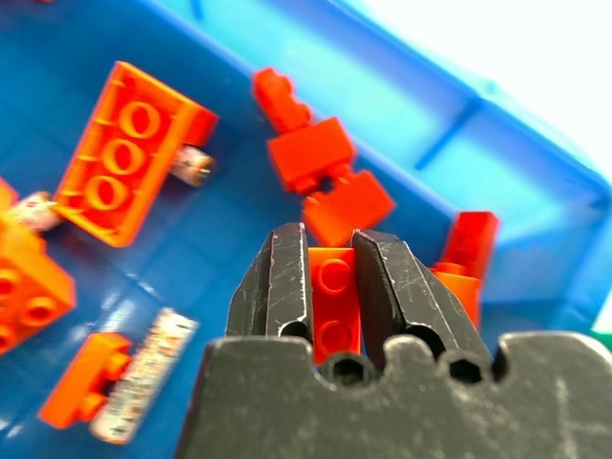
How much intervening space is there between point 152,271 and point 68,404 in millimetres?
52

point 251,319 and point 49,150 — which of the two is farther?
point 49,150

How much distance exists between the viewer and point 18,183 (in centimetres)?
15.6

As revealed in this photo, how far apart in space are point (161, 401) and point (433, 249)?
12.2 centimetres

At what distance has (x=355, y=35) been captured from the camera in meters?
0.120

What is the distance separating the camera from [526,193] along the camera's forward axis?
0.130 meters

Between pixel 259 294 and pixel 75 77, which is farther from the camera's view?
pixel 75 77

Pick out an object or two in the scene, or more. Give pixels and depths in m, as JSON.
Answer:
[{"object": "small orange plastic brick", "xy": [333, 299], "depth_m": 0.100}]

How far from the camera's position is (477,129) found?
12.4 centimetres

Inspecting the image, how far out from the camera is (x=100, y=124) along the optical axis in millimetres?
142

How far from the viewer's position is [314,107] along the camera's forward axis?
161 millimetres

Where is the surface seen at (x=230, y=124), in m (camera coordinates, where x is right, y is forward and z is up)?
(-0.033, 0.170, 0.046)

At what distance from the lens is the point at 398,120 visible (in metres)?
0.140

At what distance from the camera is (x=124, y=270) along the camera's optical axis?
150mm

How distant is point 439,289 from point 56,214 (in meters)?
0.144

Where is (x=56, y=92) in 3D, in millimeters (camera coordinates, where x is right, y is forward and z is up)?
(-111, 168, 61)

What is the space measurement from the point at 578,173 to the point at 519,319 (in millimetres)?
48

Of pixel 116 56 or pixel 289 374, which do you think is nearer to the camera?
pixel 289 374
